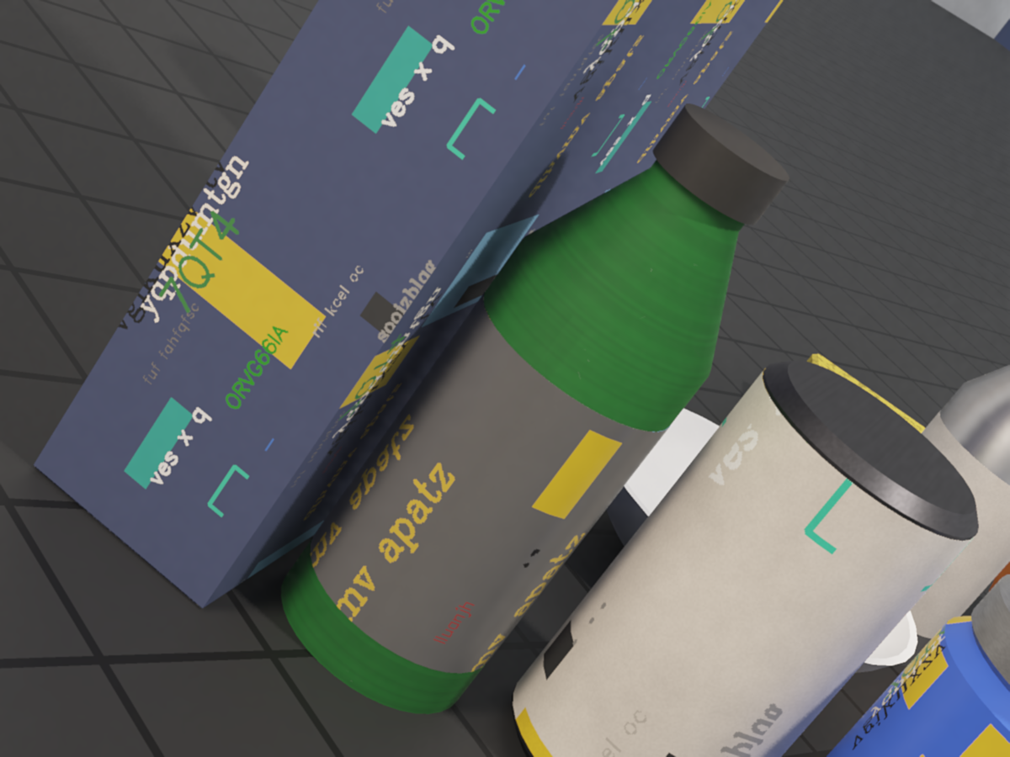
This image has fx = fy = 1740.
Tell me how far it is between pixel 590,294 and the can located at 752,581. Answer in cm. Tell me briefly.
Roughly 8.1 cm.
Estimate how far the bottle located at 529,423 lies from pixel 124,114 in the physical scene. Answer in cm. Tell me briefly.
31.5 cm or so.
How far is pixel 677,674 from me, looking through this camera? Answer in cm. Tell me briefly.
Close to 43.0 cm.
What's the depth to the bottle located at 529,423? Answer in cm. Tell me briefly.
40.8 cm.
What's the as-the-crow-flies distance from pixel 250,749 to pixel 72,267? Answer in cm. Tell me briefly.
Roughly 19.8 cm.
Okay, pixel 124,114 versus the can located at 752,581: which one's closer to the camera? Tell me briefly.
The closer one is the can located at 752,581.
